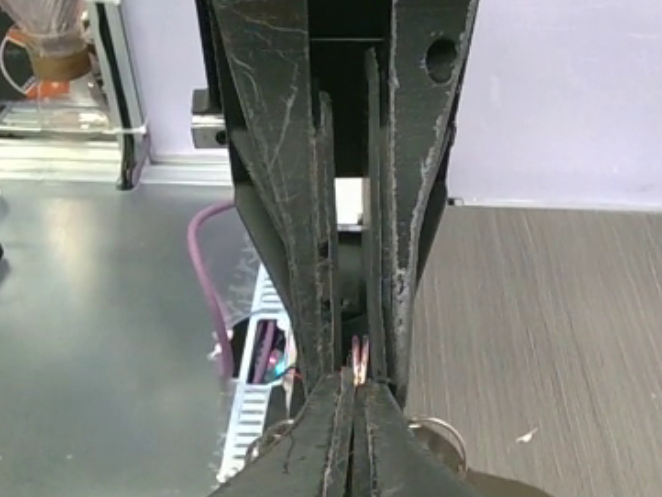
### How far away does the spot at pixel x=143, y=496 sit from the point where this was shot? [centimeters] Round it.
52 cm

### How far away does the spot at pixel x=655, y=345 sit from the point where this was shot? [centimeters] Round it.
64 cm

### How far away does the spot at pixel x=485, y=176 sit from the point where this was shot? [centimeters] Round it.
86 cm

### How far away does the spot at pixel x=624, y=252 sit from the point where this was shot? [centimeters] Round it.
74 cm

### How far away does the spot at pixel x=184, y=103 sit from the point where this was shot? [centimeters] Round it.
83 cm

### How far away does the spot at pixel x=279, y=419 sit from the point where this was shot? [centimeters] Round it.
58 cm

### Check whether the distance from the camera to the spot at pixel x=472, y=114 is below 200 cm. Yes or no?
yes

